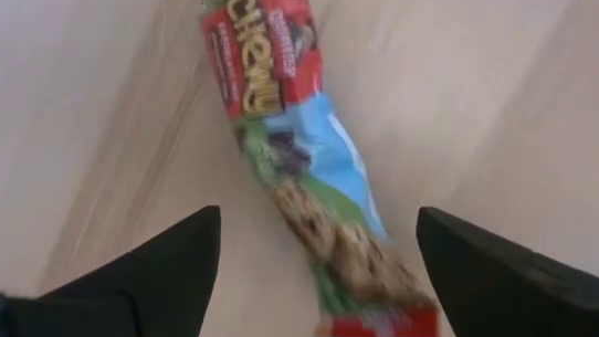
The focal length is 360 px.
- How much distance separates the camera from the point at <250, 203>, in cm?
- 12.3 centimetres
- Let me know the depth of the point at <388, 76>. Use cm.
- 11.8 centimetres
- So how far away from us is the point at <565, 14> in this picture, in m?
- 0.117 metres
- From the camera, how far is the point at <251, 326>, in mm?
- 131 millimetres
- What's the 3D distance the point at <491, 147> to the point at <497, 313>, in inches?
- 2.6 inches
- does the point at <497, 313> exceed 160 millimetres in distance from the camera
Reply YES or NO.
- NO
